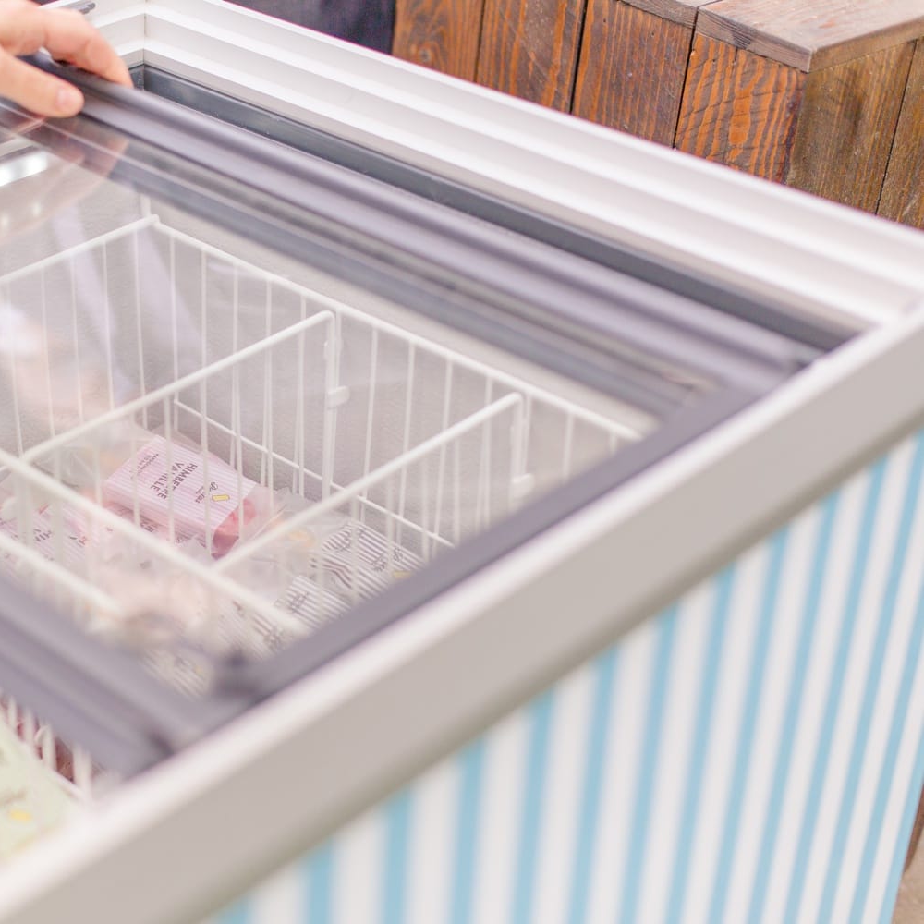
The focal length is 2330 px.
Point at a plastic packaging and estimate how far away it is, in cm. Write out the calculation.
Pixel: (164, 482)
Edges: (61, 446), (261, 518)
Span in pixels = sqrt((261 - 61)**2 + (518 - 446)**2) = 213 px
Actual span ~ 11.2 cm
Distance from the camera = focal length * actual span / span in pixels = 2330 * 11.2 / 213 = 122.5 cm
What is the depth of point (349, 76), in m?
1.228
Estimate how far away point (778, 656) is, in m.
1.092
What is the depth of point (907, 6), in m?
1.600
